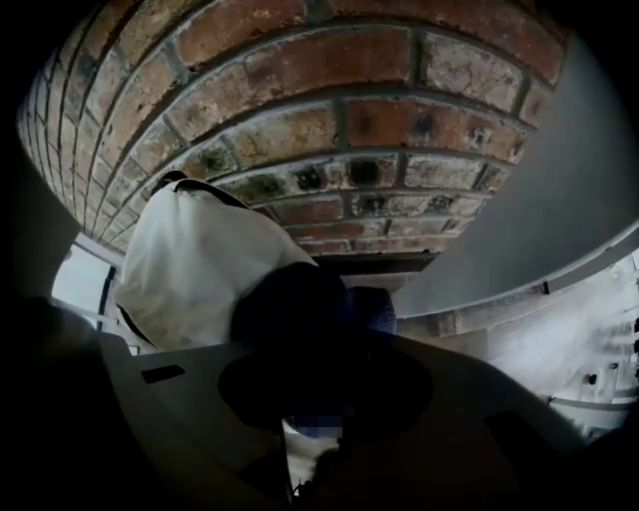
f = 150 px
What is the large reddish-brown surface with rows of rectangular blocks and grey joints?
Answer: A brick wall
What's farther from the viewpoint: the spot at pixel x=387, y=153 or the spot at pixel x=363, y=245? Answer in JSON.
Answer: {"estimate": "spot at pixel x=363, y=245"}
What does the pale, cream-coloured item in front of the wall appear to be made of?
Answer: Fabric or a similar soft material
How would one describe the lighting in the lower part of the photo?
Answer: Very dark and shadowed
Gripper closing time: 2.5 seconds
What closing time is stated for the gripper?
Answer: The stated gripper closing time is 2.5 seconds.
Could you check which is nearer to the camera, the wall at x=329, y=120 or the spot at pixel x=315, y=253? Answer in JSON.
Answer: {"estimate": "wall at x=329, y=120"}
